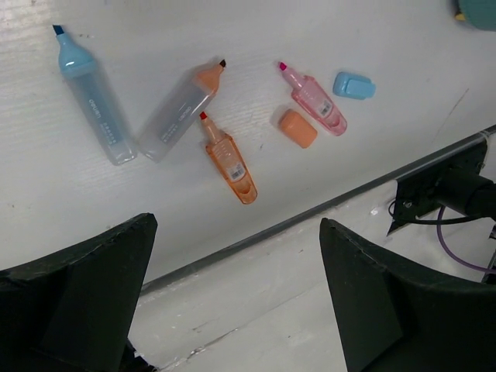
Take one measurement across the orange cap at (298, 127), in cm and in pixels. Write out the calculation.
Real span ≈ 2.3 cm
Edges: (290, 137), (305, 120)
Span in the image = √((305 − 290)² + (137 − 120)²) = 23 px
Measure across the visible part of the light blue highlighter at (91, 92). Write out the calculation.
Real span ≈ 2.2 cm
Edges: (78, 100), (104, 86)
Span in the image = √((104 − 78)² + (100 − 86)²) = 30 px
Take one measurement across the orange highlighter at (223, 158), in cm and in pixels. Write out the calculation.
Real span ≈ 2.7 cm
Edges: (215, 165), (238, 149)
Span in the image = √((238 − 215)² + (165 − 149)²) = 28 px
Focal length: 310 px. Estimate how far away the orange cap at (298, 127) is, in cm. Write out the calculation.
Distance from the camera = focal length × real span ÷ span in the image = 310 × 2.3 ÷ 23 = 31.0 cm
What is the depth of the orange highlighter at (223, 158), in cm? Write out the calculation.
Distance from the camera = focal length × real span ÷ span in the image = 310 × 2.7 ÷ 28 = 29.9 cm
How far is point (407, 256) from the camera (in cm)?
58.2
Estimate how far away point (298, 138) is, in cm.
31.2
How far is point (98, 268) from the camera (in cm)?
9.5
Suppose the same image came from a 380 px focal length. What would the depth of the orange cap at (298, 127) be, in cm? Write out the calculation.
Distance from the camera = focal length × real span ÷ span in the image = 380 × 2.3 ÷ 23 = 38.0 cm
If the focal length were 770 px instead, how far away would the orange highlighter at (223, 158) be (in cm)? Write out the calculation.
Distance from the camera = focal length × real span ÷ span in the image = 770 × 2.7 ÷ 28 = 74.2 cm
